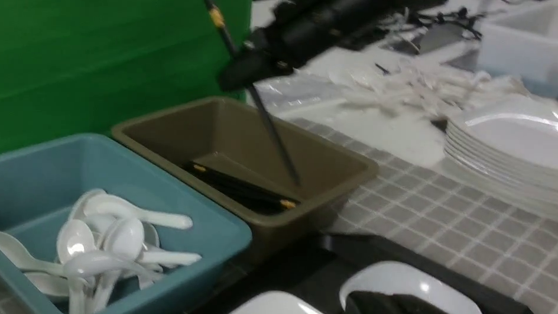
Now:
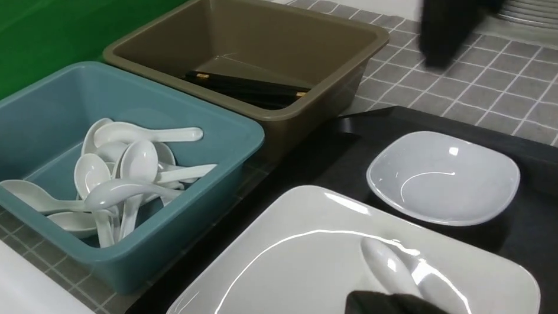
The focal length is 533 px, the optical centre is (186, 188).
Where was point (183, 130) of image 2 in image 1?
[173, 216]
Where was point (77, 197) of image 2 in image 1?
[56, 260]
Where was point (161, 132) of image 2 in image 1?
[152, 214]
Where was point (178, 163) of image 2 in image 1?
[161, 246]
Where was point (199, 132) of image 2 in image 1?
[189, 221]
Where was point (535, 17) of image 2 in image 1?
[513, 178]
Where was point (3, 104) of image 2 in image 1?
[6, 158]
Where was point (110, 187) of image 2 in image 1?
[92, 257]
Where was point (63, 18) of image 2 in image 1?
[81, 91]
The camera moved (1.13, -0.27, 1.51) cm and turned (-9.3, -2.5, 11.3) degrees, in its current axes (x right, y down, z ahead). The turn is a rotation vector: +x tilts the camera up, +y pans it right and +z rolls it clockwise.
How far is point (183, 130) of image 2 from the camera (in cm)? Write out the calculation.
Same point in image 1: (173, 216)
Lens distortion: small
With the camera's turn undone = (173, 216) rotated by (9.3, 2.5, -11.3) degrees = (193, 129)
Shift in x = 193 - 183 = 10 px
Pixels from centre = 193 - 186 = 7 px
Depth = (focal length * move right - pixels from centre * move ahead) / shift = (533 * 1.13 - 7 * 1.51) / 10 = (602.29 - 10.57) / 10 = 591.72 / 10 = 59.2 cm
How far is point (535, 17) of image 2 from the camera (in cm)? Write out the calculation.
Same point in image 1: (513, 178)
Lens distortion: small
With the camera's turn undone = (513, 178) rotated by (9.3, 2.5, -11.3) degrees = (538, 19)
Shift in x = 538 - 535 = 3 px, too small to triangulate
Estimated depth: about 72.4 cm
